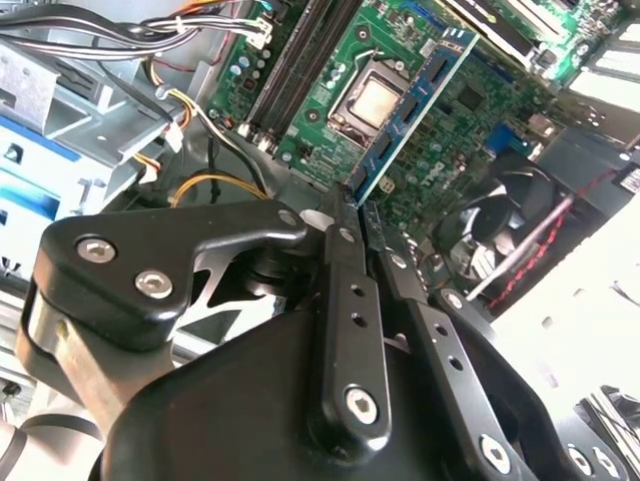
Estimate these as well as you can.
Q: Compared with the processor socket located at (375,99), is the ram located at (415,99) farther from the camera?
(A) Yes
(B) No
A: (B) No
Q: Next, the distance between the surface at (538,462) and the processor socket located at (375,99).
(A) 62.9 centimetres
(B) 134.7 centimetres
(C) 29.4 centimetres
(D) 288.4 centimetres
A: (C) 29.4 centimetres
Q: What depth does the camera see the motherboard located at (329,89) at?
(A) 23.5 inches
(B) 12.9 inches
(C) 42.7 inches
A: (B) 12.9 inches
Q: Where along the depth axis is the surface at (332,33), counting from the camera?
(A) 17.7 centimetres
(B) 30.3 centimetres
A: (B) 30.3 centimetres
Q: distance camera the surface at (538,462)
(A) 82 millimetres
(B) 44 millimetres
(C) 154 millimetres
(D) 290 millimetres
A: (A) 82 millimetres
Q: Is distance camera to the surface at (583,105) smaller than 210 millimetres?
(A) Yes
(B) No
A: (B) No
